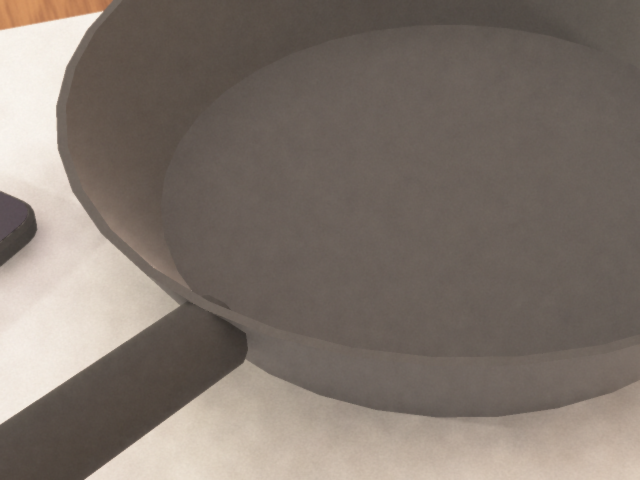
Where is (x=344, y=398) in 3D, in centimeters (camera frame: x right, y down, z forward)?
(0.7, 4.4, 40.9)

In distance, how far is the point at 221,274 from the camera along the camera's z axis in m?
0.449

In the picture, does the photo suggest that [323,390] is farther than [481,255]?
No

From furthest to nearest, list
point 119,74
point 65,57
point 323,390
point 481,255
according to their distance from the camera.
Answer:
point 65,57, point 119,74, point 481,255, point 323,390

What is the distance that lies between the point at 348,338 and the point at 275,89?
126 millimetres

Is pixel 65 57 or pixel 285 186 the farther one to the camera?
pixel 65 57

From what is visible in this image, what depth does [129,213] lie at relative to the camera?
17.48 inches

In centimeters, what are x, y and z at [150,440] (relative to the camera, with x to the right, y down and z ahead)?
(-4.6, 5.4, 40.5)

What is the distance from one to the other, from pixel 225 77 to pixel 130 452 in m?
0.165

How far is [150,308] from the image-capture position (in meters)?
0.444

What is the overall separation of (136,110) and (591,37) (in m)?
0.166

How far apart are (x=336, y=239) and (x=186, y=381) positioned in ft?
0.349

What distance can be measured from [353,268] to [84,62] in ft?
0.351

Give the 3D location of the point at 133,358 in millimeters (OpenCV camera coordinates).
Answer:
(-45, 29, 359)

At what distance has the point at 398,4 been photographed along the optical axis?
54.4 centimetres

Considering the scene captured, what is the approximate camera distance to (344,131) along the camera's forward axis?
19.68 inches

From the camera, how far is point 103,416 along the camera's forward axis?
345 mm

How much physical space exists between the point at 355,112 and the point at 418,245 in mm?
71

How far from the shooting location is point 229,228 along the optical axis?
0.464 m

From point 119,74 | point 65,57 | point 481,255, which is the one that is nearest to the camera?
point 481,255

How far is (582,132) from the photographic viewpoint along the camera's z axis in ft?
1.623

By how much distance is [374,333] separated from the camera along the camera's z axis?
42.7 cm

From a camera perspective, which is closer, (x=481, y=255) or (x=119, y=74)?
(x=481, y=255)
